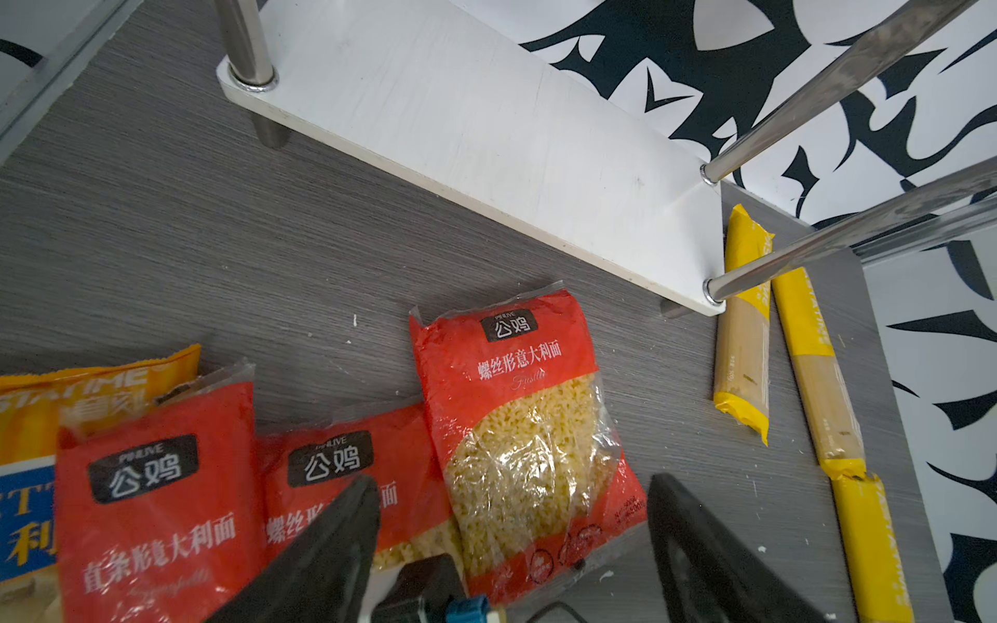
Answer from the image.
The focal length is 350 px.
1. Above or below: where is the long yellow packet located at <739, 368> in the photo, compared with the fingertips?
above
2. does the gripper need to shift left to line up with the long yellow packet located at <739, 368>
no
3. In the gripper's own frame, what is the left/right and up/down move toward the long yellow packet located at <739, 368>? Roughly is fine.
right: 0.29 m; down: 0.18 m
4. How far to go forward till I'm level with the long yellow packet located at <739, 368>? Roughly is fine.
0.28 m
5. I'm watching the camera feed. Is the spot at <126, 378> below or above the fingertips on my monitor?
above
